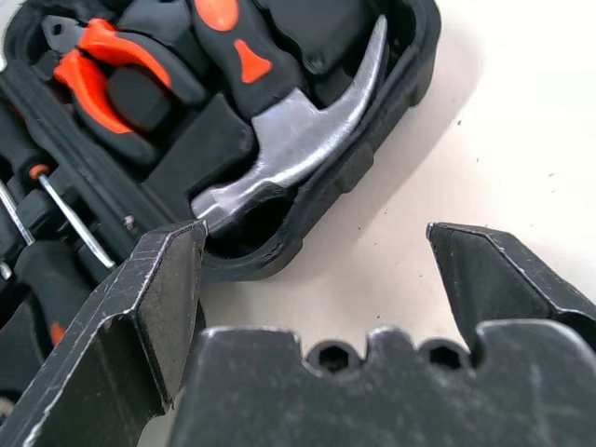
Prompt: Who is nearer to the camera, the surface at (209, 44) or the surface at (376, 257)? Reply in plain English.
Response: Pretty sure it's the surface at (376, 257).

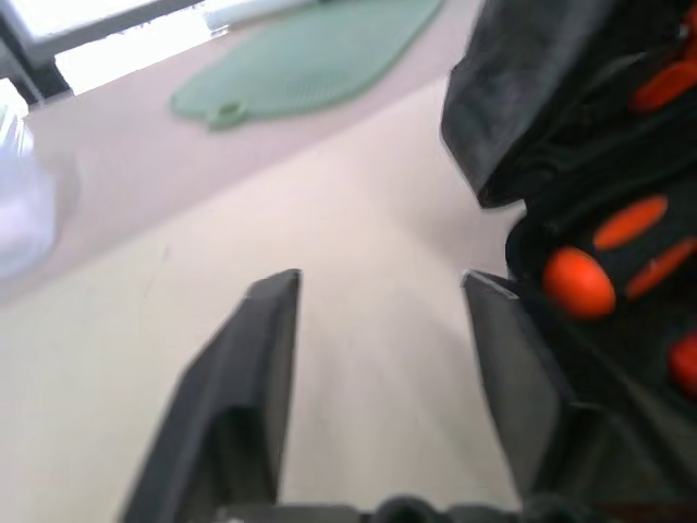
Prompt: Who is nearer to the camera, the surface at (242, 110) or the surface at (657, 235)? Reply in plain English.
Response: Pretty sure it's the surface at (657, 235).

